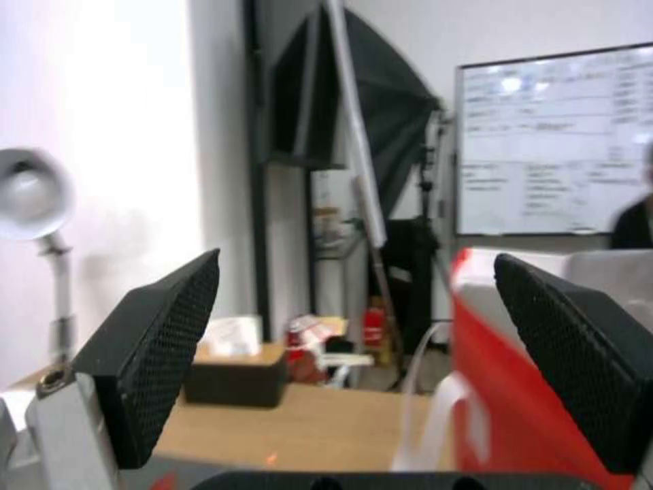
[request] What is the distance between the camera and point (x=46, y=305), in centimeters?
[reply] 101 cm
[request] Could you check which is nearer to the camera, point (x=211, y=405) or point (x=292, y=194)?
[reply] Point (x=211, y=405)
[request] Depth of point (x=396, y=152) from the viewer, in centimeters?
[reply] 124 cm
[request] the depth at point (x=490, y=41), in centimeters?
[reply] 229 cm
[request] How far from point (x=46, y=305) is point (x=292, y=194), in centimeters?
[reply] 82 cm
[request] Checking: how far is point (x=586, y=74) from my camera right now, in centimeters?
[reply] 213 cm
